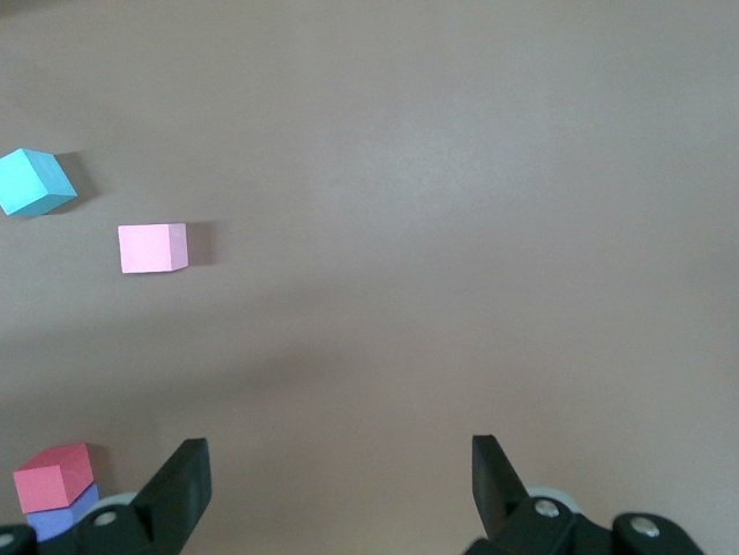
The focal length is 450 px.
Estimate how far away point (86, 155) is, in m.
0.592
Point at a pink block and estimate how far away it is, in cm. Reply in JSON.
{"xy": [155, 248], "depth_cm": 54.9}
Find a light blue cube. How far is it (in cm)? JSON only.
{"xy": [35, 184], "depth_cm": 53.3}
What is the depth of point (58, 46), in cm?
57.4
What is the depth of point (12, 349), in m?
0.620
